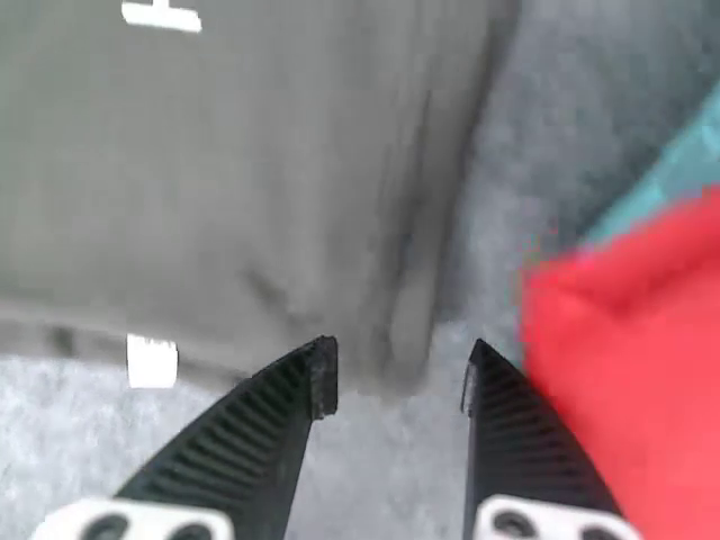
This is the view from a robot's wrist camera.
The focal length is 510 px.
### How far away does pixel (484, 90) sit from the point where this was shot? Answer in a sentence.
Relative to the camera, pixel (484, 90) sits at a depth of 13.2 centimeters.

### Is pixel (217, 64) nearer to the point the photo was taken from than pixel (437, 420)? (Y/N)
Y.

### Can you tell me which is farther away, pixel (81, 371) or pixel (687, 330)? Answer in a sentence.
When pixel (81, 371) and pixel (687, 330) are compared by camera distance, the farther is pixel (81, 371).

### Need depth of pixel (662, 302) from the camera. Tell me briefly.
The photo places pixel (662, 302) at a depth of 9.8 centimeters.

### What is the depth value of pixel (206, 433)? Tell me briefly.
Measured from the camera, pixel (206, 433) is 9.3 centimeters away.

